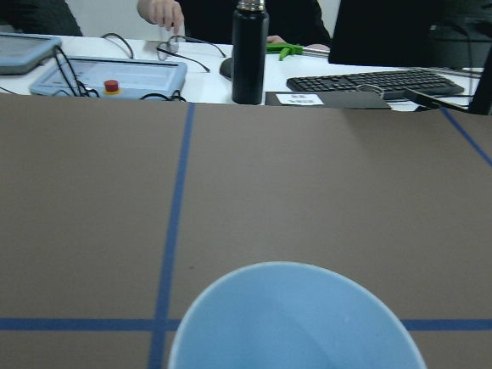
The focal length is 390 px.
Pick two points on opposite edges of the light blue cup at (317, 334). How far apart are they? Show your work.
Actual span ≈ 8.5 cm
Endpoints: (176, 334), (408, 334)
Span in pixels = 408 - 176 = 232 px
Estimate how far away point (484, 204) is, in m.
0.435
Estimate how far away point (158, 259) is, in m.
0.339
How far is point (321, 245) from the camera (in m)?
0.366
